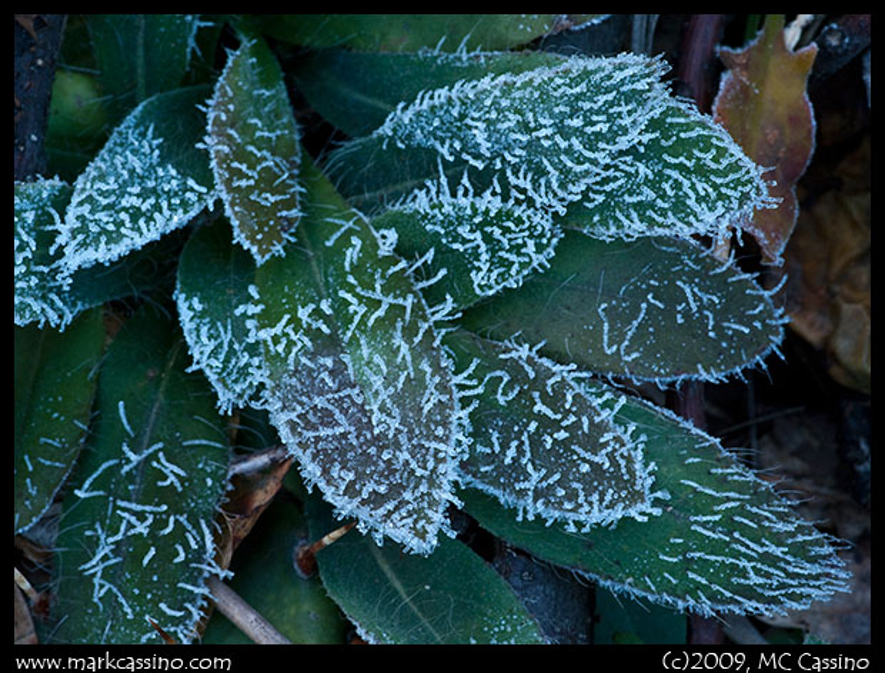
Query: Give an estimate of the distance between the overlapping leaf at column 690, row 533 and the frosty leaf at column 356, row 372. Measure in cm. Format: JSON
Result: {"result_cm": 5.5}
Query: What's the camera depth reading for the orange-brown dead leaf at column 770, row 123 (cm)? Format: JSON
Result: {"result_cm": 20.6}
Query: Camera-to-thin twig at column 244, row 615 range (cm)? Format: JSON
Result: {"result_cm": 19.0}
Query: Check which of pixel column 29, row 347 and pixel column 585, row 137 is farther from the camera. Format: JSON
Result: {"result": "pixel column 29, row 347"}
